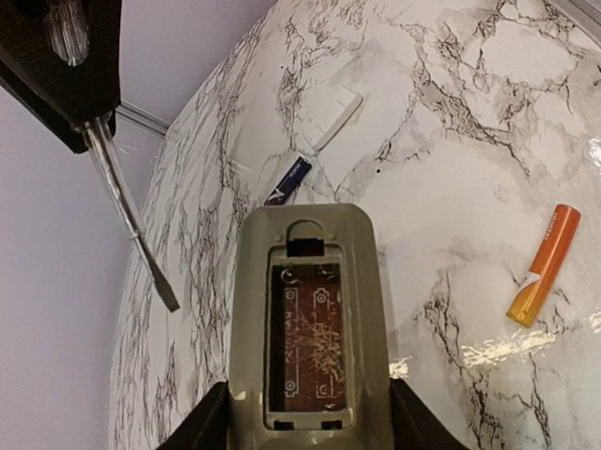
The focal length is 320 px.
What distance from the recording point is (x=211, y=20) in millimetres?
532

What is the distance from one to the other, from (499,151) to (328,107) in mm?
134

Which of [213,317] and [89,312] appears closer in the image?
[213,317]

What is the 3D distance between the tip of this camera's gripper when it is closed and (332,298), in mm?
33

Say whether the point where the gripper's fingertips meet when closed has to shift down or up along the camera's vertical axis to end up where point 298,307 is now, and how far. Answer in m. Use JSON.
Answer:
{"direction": "up", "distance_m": 0.029}

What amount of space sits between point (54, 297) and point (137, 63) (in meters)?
0.547

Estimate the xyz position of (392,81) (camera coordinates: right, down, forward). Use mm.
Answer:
(54, -95, 179)

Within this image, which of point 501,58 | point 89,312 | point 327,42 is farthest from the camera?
point 89,312

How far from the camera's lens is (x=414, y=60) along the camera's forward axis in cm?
17.0

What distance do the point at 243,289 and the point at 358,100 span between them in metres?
0.149

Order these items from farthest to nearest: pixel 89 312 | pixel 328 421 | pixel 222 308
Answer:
pixel 89 312, pixel 222 308, pixel 328 421

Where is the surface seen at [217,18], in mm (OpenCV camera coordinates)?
(-181, -436, 530)

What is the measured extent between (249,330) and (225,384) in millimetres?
20

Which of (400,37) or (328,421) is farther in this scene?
(400,37)

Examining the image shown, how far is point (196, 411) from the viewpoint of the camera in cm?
7.2

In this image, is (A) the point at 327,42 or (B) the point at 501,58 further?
(A) the point at 327,42

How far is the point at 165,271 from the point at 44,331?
34.8 centimetres

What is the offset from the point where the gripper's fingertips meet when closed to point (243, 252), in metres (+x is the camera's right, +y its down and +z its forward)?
(-0.022, -0.046, 0.014)

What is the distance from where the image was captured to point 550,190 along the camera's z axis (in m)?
0.094

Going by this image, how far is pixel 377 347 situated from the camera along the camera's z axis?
8.8 cm

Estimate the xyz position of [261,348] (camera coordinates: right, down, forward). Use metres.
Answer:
(-0.013, 0.033, 0.086)

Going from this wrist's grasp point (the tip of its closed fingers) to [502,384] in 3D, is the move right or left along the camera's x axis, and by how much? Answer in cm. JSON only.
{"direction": "right", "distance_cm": 6.7}

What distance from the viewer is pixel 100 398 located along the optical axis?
18.08 inches

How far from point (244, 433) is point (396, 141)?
151mm

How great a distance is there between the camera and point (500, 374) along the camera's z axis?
0.290 ft

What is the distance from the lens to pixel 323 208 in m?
0.112

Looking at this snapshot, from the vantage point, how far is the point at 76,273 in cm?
51.9
